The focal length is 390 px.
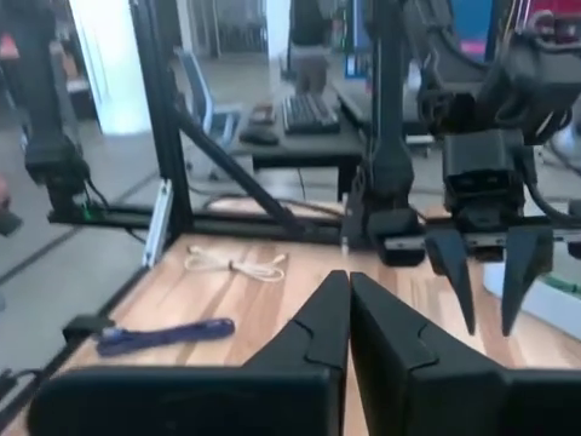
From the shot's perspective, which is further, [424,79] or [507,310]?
[424,79]

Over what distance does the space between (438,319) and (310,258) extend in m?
0.230

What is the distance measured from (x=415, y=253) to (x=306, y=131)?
31.43 inches

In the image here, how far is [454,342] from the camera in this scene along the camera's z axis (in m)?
0.066

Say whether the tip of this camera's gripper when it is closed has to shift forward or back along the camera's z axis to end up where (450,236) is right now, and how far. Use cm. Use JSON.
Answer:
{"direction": "forward", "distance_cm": 19.2}

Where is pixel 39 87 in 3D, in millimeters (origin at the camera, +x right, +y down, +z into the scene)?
(-459, -238, 748)

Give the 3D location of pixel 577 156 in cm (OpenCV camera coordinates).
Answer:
(266.6, -56.7, 350.8)

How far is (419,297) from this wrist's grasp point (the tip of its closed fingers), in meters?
0.496

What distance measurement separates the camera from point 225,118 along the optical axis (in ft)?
9.615

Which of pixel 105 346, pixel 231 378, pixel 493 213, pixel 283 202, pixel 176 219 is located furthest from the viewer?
pixel 283 202

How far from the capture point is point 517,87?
29.3 centimetres

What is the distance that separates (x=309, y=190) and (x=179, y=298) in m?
0.490

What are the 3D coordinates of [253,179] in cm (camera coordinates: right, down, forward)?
(-6.2, -6.5, 67.9)

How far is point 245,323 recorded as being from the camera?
0.527 metres

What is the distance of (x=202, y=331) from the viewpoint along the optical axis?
502mm

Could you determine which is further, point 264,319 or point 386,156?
point 386,156

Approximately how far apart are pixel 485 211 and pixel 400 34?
351 mm

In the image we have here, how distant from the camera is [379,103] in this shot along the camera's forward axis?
0.582 meters

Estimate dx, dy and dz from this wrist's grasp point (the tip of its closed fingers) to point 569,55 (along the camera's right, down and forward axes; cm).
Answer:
(19.8, -14.4, 18.3)

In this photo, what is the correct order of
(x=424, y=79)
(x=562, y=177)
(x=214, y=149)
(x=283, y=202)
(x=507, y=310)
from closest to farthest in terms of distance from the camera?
(x=507, y=310)
(x=424, y=79)
(x=214, y=149)
(x=283, y=202)
(x=562, y=177)

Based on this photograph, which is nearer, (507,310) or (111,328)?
(507,310)

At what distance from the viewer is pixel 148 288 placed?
0.603 metres

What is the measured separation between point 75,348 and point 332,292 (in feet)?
1.677

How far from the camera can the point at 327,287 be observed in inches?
3.69

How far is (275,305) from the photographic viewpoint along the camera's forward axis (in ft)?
1.833

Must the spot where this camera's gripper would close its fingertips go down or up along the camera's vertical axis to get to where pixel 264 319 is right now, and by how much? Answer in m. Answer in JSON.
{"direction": "down", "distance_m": 0.117}

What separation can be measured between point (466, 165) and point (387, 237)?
0.305ft
